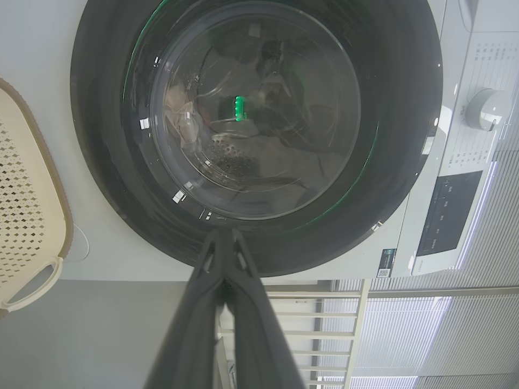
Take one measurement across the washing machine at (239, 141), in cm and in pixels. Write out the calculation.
Actual size ~ 61.9 cm
Opposite edges: (78, 141), (497, 141)
Size in the image = 497 - 78 = 419 px
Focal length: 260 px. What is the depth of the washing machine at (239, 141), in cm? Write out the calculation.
Depth = focal length * actual size / size in the image = 260 * 61.9 / 419 = 38.4 cm
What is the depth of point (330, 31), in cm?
32.1
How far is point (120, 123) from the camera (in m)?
0.36
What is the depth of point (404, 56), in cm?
29.9
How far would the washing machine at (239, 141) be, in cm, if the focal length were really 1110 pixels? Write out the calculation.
Depth = focal length * actual size / size in the image = 1110 * 61.9 / 419 = 164.0 cm
